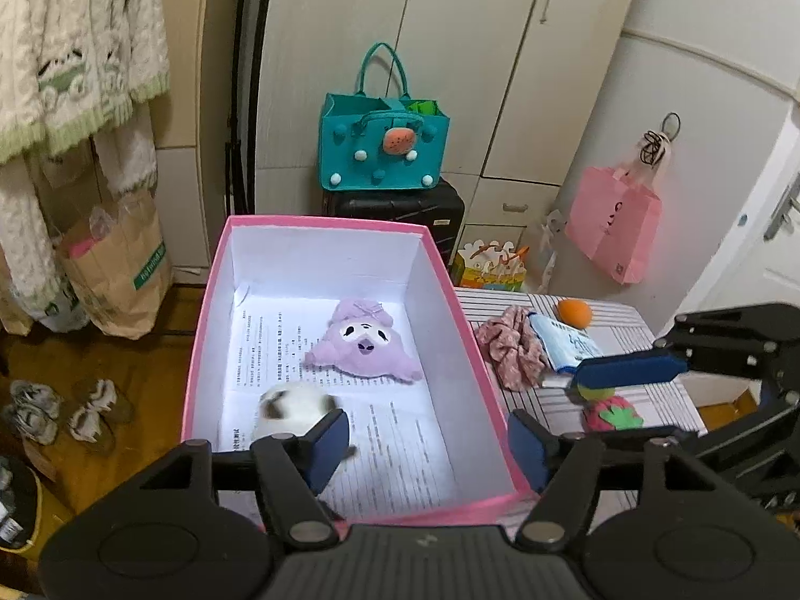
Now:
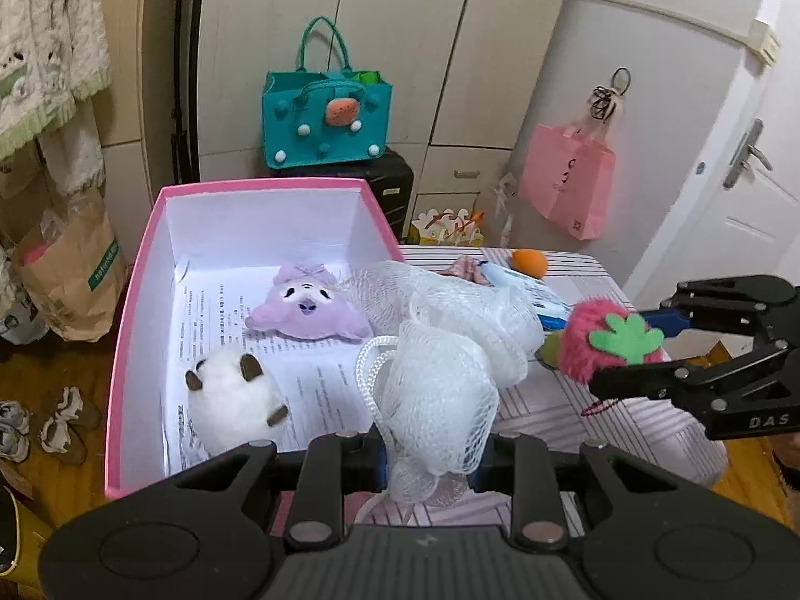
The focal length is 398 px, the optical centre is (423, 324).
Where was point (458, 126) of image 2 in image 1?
[510, 160]
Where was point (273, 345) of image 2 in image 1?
[329, 379]
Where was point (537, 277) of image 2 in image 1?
[581, 328]
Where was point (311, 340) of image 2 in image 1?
[365, 377]
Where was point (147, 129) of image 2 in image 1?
[202, 136]
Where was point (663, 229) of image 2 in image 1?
[702, 279]
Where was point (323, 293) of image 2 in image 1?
[380, 334]
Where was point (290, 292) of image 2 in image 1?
[349, 330]
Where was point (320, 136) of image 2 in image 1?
[375, 162]
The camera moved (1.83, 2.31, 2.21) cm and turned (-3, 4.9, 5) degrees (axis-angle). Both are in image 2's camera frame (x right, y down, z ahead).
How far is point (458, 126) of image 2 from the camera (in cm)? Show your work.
Same point in image 1: (510, 160)
Lens distortion: too large to triangulate
Estimated depth ≈ 115.6 cm
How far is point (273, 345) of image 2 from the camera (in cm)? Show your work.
Same point in image 1: (329, 379)
Lens distortion: too large to triangulate
Estimated depth ≈ 34.4 cm
